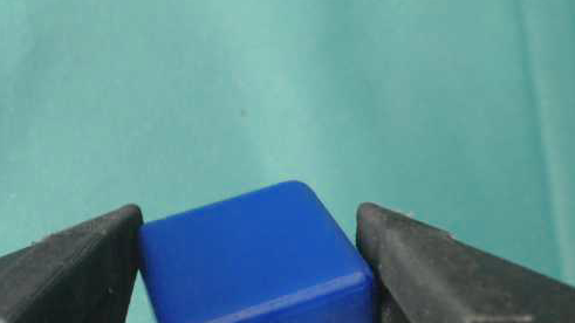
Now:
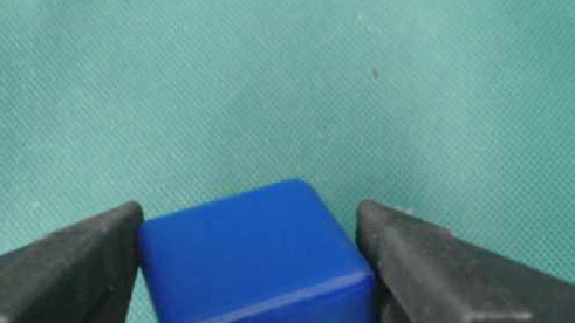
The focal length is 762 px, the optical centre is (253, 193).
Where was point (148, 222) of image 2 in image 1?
on the gripper
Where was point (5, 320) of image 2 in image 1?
on the gripper
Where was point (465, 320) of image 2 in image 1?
on the gripper
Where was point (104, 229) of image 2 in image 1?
on the gripper
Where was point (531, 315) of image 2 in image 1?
on the gripper
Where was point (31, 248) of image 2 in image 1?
on the gripper
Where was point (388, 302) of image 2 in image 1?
on the gripper
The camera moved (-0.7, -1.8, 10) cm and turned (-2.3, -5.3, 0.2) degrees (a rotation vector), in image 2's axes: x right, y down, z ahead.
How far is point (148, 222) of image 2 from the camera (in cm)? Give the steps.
Same point in image 1: it moves with the camera, so can't triangulate
Depth by eye ≈ 13.8 cm
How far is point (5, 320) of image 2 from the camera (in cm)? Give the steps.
Same point in image 1: it moves with the camera, so can't triangulate
Depth by eye ≈ 9.0 cm
